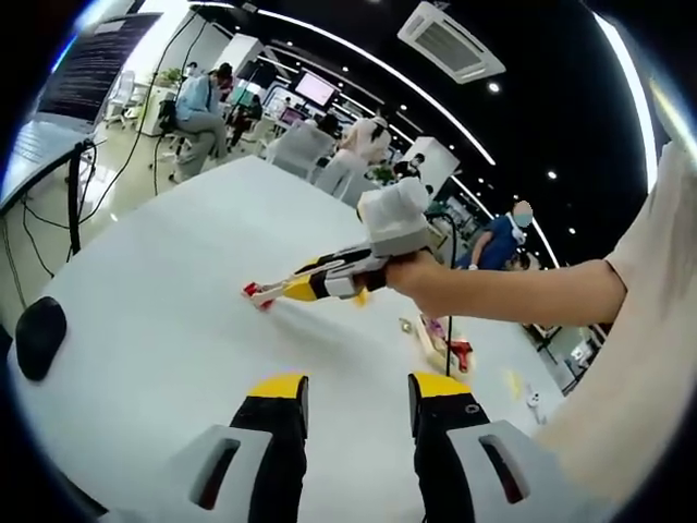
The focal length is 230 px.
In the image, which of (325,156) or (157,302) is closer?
(157,302)

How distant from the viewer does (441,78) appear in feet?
7.85

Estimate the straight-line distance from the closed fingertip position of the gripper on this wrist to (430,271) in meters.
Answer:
0.14

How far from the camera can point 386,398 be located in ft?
1.00

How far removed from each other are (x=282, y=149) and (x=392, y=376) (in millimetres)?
1947

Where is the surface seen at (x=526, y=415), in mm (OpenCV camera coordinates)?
(567, 486, 479)

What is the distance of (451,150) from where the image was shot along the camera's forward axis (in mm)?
4830

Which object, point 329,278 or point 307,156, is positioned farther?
point 307,156

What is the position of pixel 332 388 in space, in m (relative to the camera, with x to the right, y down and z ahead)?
(-0.028, 0.156, 0.271)

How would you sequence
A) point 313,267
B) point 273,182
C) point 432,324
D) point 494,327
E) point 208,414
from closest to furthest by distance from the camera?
point 208,414
point 313,267
point 432,324
point 273,182
point 494,327

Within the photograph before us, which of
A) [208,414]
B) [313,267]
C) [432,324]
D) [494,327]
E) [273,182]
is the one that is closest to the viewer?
[208,414]

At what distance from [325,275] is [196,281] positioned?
18.6 cm

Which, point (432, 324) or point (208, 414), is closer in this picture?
point (208, 414)

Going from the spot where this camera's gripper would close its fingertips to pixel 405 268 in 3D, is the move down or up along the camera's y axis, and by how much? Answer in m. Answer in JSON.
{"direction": "up", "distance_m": 0.050}

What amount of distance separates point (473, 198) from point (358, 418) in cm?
600.9

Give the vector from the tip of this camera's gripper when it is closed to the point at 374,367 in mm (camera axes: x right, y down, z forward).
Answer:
(34, 110, 222)

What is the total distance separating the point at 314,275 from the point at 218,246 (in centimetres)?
20.7

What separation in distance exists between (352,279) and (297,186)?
78.6 cm

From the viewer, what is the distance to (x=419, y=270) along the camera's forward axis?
0.768ft

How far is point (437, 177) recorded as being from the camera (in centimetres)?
477.4

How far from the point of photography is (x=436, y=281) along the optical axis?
230mm

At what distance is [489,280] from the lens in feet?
0.72

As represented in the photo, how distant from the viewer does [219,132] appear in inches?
63.93

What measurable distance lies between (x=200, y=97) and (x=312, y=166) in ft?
4.55

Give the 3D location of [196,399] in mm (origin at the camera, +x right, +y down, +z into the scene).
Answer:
(-152, 127, 157)

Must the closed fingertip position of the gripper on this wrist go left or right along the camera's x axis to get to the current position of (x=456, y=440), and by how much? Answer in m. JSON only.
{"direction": "right", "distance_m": 0.033}

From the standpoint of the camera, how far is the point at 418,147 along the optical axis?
483.8 cm
